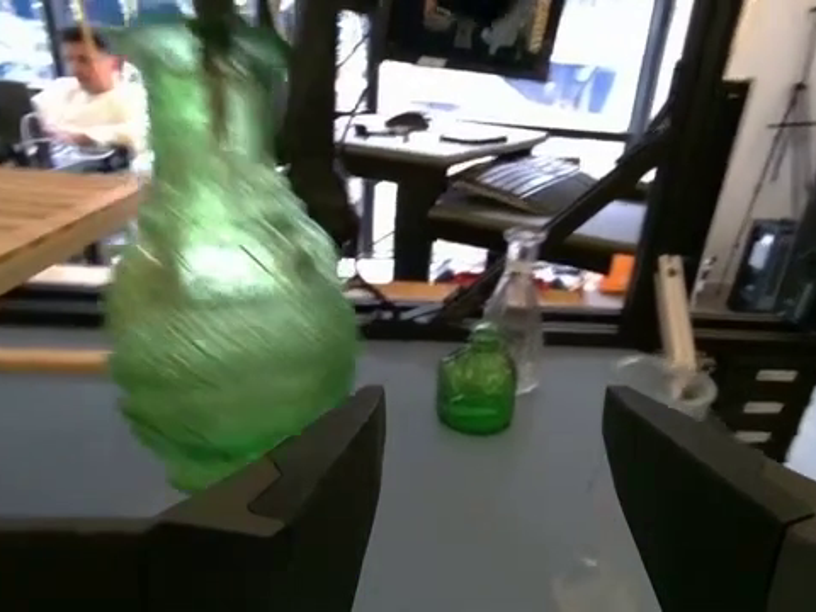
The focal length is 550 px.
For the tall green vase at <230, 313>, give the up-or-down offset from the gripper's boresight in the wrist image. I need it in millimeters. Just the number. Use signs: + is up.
4
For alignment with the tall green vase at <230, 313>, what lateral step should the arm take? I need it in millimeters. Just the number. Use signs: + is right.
-68
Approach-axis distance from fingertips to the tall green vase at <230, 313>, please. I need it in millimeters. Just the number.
44
